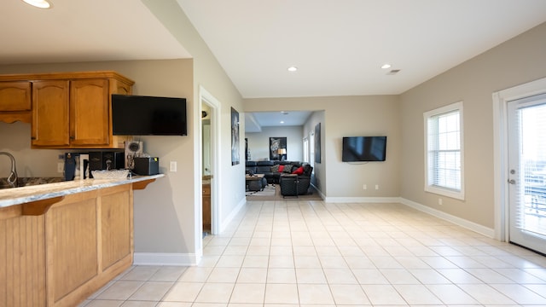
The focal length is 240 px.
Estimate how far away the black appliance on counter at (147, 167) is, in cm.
248.6
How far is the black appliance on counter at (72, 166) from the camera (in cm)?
265.6
